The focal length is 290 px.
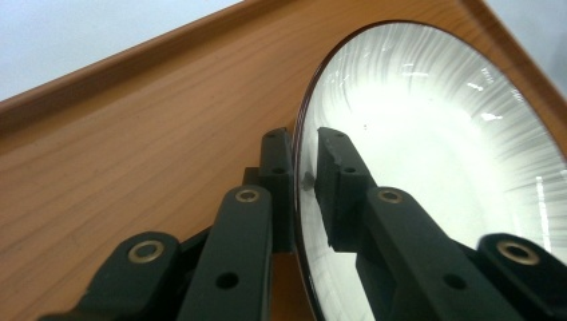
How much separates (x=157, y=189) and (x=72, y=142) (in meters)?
0.032

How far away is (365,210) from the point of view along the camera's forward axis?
7.6 cm

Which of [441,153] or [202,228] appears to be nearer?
[202,228]

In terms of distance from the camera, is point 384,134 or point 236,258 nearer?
point 236,258

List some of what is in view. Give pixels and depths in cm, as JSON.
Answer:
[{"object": "tray", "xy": [147, 166], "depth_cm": 10.7}]

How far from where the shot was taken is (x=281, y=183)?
8.3 centimetres

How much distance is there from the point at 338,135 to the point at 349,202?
30 mm

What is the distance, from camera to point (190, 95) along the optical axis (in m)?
0.121

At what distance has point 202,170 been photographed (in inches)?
4.51

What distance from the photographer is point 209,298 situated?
0.047 metres

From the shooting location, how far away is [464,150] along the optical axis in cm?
17.5

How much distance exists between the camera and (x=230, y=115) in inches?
4.96

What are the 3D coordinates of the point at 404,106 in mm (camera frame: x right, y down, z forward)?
(68, -31, 164)

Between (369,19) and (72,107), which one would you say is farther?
(369,19)

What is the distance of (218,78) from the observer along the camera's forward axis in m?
0.129

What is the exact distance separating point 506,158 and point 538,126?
2.4 cm

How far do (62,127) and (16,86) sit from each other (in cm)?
2.2

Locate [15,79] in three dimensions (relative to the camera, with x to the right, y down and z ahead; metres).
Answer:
(-0.094, -0.028, 0.101)
